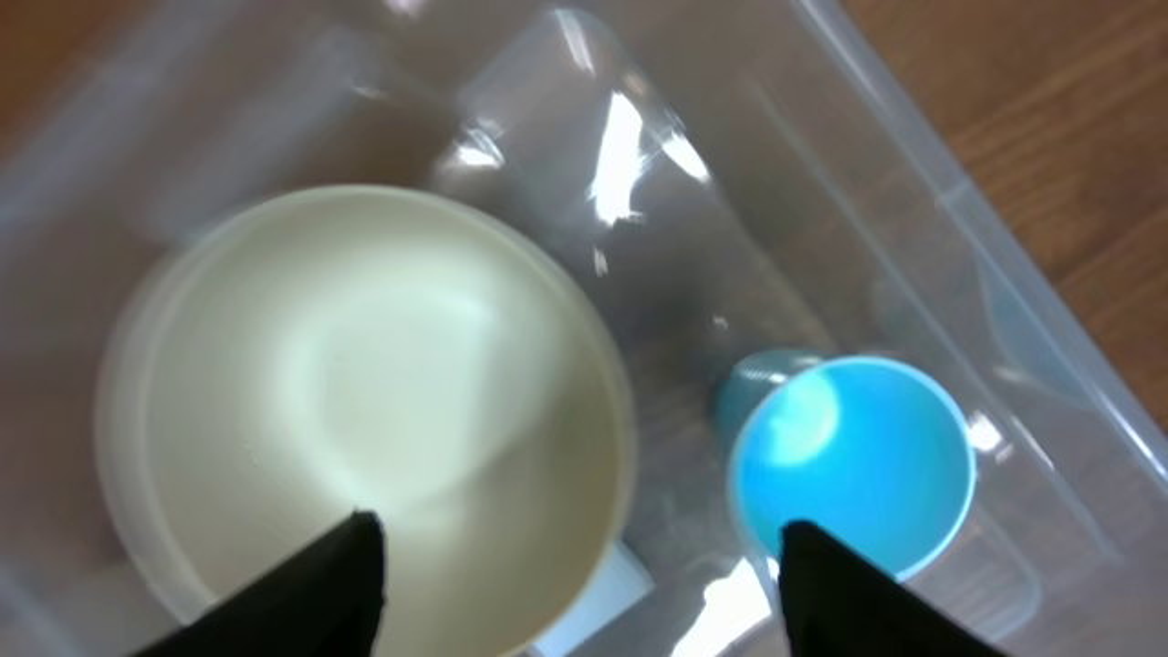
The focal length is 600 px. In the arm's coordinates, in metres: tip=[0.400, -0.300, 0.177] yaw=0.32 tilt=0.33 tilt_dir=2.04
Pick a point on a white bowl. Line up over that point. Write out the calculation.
White bowl: pixel (362, 362)
Going straight down, the gripper lands at: (605, 357)
Gap right in the image ≈ -0.101 m
Gap up in the image ≈ 0.001 m
Image right, in the arm's axes = (cos(yaw), sin(yaw)) = (cos(0.32), sin(0.32)) = (0.949, 0.315)
Image up, in the arm's axes = (-sin(yaw), cos(yaw)) = (-0.315, 0.949)
Move = gap right × image right + gap up × image up = -0.101 × (0.949, 0.315) + 0.001 × (-0.315, 0.949) = (-0.096, -0.031) m
Target = tip + move = (0.400, -0.300) + (-0.096, -0.031) = (0.304, -0.331) m
Length of the move = √((-0.096)² + (-0.031)²) = 0.101 m
Lined up already (within 0.02 m)? 0.101 ≥ 0.02, so no
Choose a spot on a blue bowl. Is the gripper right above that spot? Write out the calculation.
Blue bowl: pixel (805, 466)
Going straight down, the gripper lands at: (605, 357)
Gap right in the image ≈ 0.085 m
Gap up in the image ≈ -0.041 m
Image right, in the arm's axes = (cos(yaw), sin(yaw)) = (cos(0.32), sin(0.32)) = (0.949, 0.315)
Image up, in the arm's axes = (-sin(yaw), cos(yaw)) = (-0.315, 0.949)
Move = gap right × image right + gap up × image up = 0.085 × (0.949, 0.315) + (-0.041) × (-0.315, 0.949) = (0.094, -0.012) m
Target = tip + move = (0.400, -0.300) + (0.094, -0.012) = (0.494, -0.312) m
Length of the move = √(0.094² + (-0.012)²) = 0.095 m
Lined up (within 0.02 m)? 0.095 ≥ 0.02, so no
